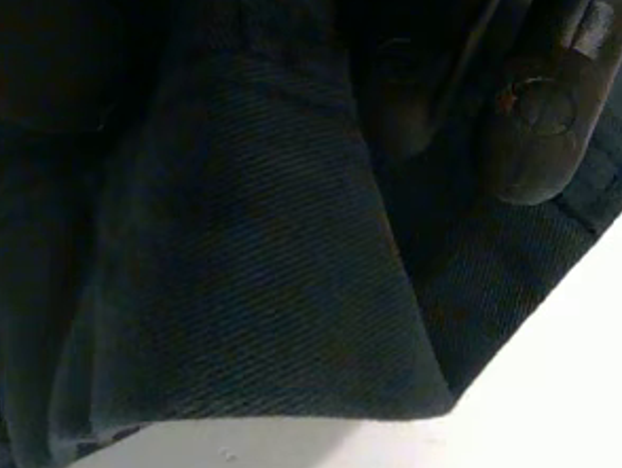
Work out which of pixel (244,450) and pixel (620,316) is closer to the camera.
Pixel (244,450) is in front.
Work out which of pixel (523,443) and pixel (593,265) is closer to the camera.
Pixel (523,443) is in front.
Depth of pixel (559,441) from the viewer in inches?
7.6 inches or so.
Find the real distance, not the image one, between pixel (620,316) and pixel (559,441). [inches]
Around 1.7 inches, point to point.
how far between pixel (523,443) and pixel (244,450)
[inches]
roughly 2.7 inches
